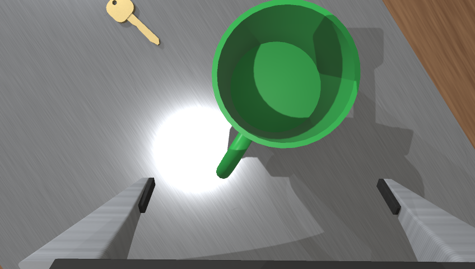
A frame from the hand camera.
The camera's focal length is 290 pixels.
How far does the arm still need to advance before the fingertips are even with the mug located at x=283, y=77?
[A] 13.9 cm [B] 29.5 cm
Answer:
A
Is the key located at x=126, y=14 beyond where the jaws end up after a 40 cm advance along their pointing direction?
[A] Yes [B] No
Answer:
B
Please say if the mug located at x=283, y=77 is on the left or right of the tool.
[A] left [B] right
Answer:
B
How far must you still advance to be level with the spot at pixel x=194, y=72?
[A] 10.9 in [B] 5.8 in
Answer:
B
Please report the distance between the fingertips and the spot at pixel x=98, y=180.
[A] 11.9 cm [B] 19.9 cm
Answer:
B
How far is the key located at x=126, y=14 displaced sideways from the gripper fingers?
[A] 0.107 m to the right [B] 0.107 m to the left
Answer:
B
